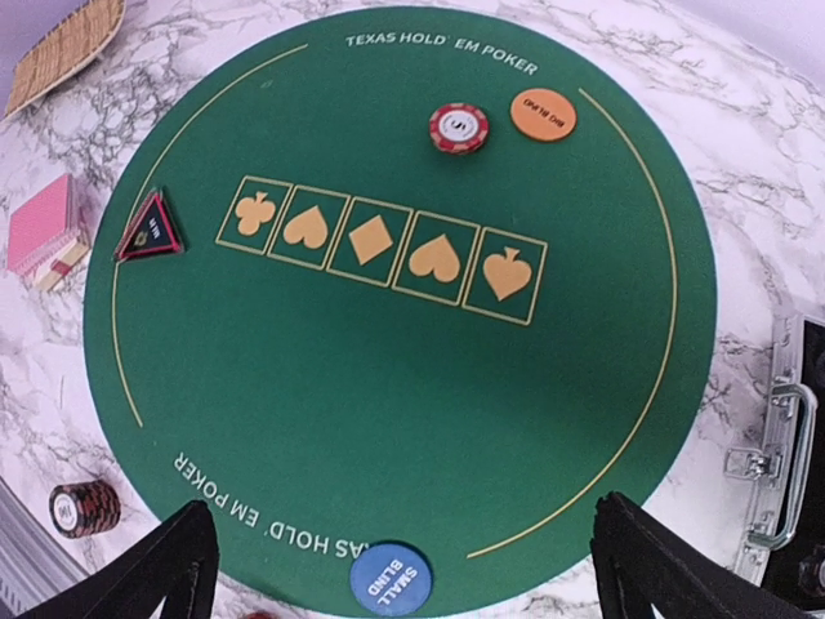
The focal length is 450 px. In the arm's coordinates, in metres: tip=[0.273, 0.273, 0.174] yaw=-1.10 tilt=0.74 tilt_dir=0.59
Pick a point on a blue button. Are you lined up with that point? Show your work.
Blue button: pixel (391, 577)
Spot straight below the gripper: (435, 470)
Offset right in the image: about -0.026 m
Offset up in the image: about -0.066 m
Image right, in the arm's axes = (cos(yaw), sin(yaw)) = (cos(-1.10), sin(-1.10)) = (0.454, -0.891)
Image up, in the arm's axes = (-sin(yaw), cos(yaw)) = (0.891, 0.454)
Move = offset right * image right + offset up * image up = -0.026 * (0.454, -0.891) + (-0.066) * (0.891, 0.454) = (-0.071, -0.007) m
New position = tip + move = (0.273, 0.273) + (-0.071, -0.007) = (0.202, 0.266) m
Distance to move = sqrt((-0.071)^2 + (-0.007)^2) = 0.071 m
Lined up (within 0.02 m)? 0.071 >= 0.02, so no
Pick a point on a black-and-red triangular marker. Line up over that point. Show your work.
Black-and-red triangular marker: pixel (150, 235)
Spot straight below the gripper: (435, 470)
Offset right in the image: about -0.213 m
Offset up in the image: about 0.165 m
Image right, in the arm's axes = (cos(yaw), sin(yaw)) = (cos(-1.10), sin(-1.10)) = (0.454, -0.891)
Image up, in the arm's axes = (-sin(yaw), cos(yaw)) = (0.891, 0.454)
Move = offset right * image right + offset up * image up = -0.213 * (0.454, -0.891) + 0.165 * (0.891, 0.454) = (0.050, 0.265) m
New position = tip + move = (0.273, 0.273) + (0.050, 0.265) = (0.323, 0.538) m
Distance to move = sqrt(0.050^2 + 0.265^2) = 0.270 m
Already lined up (within 0.02 m)? 0.270 >= 0.02, so no
